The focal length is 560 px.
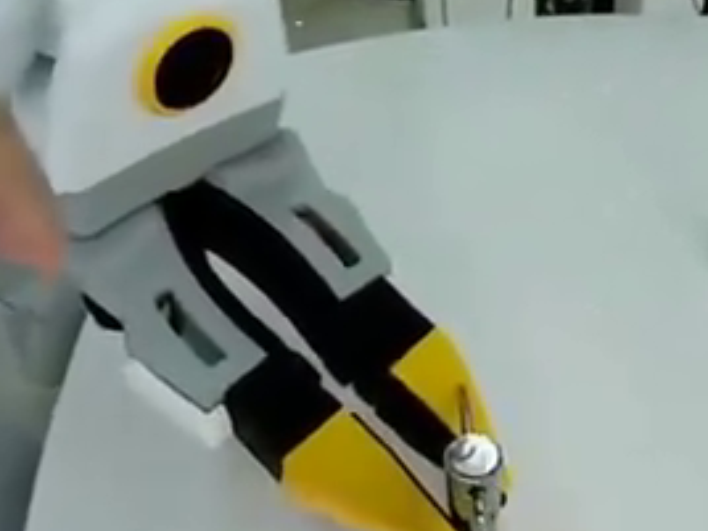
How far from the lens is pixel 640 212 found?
257 mm

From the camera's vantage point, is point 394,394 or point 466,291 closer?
point 394,394

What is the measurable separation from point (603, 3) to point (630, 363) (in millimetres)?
754

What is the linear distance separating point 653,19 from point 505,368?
45.1 centimetres

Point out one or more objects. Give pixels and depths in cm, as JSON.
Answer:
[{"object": "held pin", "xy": [474, 500], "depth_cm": 11.6}]

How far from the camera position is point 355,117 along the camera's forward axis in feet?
1.286

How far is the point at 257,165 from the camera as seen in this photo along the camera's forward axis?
0.172 m

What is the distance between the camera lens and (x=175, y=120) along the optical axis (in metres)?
0.136

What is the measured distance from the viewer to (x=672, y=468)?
0.159 metres

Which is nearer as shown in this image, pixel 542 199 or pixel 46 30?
pixel 46 30

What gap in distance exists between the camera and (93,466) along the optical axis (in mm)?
220

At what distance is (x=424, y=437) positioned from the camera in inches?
5.67

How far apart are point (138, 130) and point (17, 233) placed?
2.87 inches

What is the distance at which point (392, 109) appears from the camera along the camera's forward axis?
39.0 cm

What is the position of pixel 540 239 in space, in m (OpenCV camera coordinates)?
(0.088, -0.014, 0.258)

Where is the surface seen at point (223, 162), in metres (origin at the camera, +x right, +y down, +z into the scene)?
(-0.041, -0.032, 0.167)

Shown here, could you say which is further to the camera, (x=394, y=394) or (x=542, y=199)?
(x=542, y=199)

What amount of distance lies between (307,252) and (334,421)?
0.167ft
